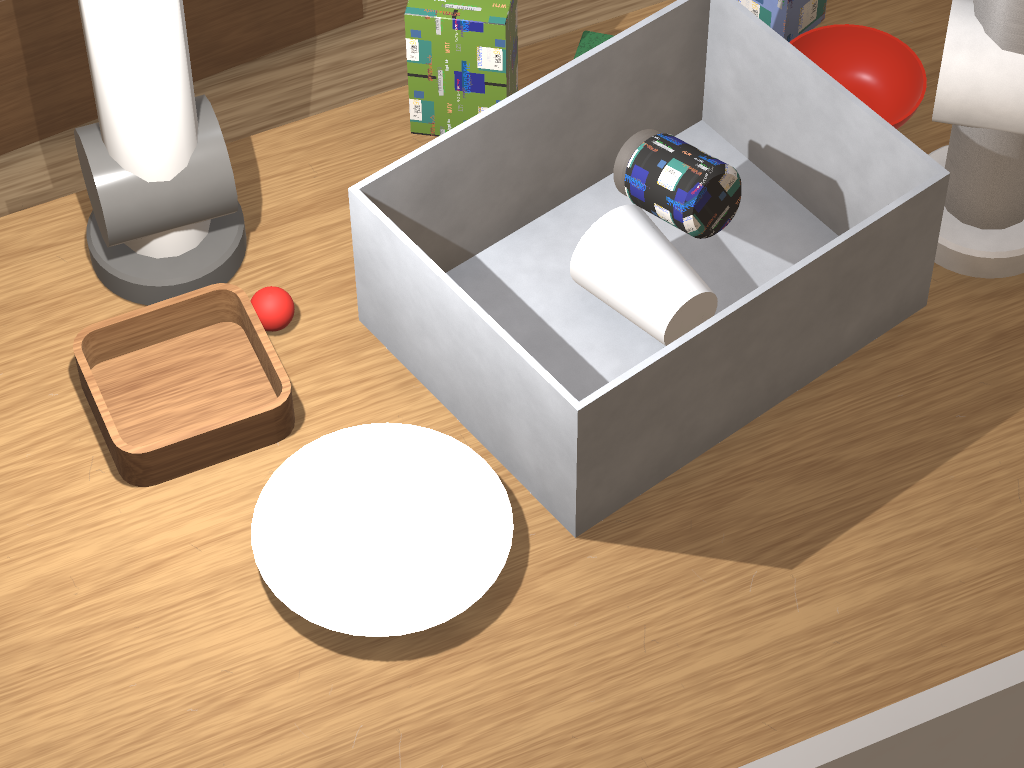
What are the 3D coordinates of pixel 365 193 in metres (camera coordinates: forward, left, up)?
(2.170, 0.122, 0.158)

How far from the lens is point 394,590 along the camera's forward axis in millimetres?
2110

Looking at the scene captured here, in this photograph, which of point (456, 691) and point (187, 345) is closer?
point (456, 691)

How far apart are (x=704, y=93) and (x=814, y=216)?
0.16 meters

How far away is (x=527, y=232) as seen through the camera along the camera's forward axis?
2.35m

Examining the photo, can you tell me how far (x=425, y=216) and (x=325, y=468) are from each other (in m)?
0.24

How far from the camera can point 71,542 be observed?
7.045 feet

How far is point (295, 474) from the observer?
2.17 m

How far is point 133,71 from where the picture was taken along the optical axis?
6.887 ft

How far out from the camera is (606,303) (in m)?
2.26

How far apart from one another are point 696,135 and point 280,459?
1.715 ft

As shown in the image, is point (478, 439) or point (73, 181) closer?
point (478, 439)

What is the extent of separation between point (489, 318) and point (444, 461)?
16.2cm

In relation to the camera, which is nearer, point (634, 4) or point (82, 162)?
point (82, 162)

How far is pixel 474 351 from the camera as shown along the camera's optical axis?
6.952 ft

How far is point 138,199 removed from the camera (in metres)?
2.21

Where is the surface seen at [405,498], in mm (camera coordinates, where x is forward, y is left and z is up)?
(2168, 88, -95)
